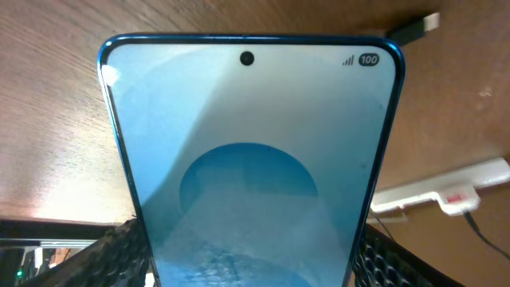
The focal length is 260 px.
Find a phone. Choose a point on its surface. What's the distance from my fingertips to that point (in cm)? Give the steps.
Where the fingertips would meet: pixel (252, 235), depth ≈ 9.5 cm
Phone: pixel (252, 115), depth ≈ 7.0 cm
Ahead = object depth − fingertip depth = 7.0 − 9.5 = -2.5 cm
Right of the fingertips ≈ 0.0 cm
Down from the fingertips ≈ -4.1 cm
Distance = √(ahead² + right² + down²) = √((-2.5)² + 0.0² + (-4.1)²) = 4.8 cm
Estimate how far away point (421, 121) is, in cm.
23.7
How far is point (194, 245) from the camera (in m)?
0.091
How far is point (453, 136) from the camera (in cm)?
28.4
